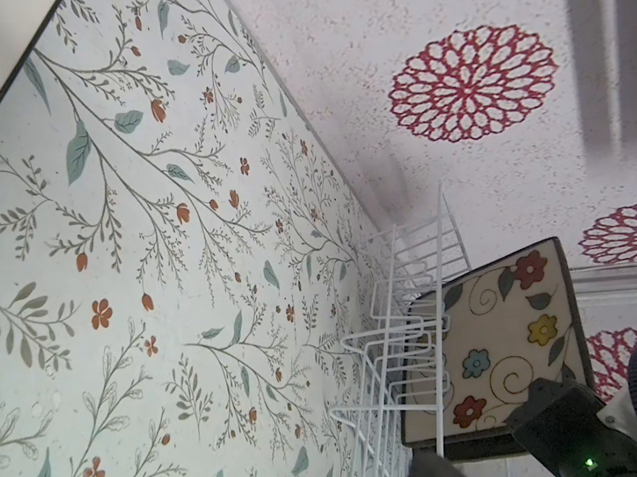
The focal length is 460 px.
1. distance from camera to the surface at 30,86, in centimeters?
22.3 cm.
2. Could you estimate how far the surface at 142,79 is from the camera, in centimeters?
30.9 cm.
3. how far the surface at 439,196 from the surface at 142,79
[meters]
0.557 m.
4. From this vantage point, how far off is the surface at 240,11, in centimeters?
49.8 cm.
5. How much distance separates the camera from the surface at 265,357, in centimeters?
40.6 cm.
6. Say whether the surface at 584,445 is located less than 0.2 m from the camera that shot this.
No.
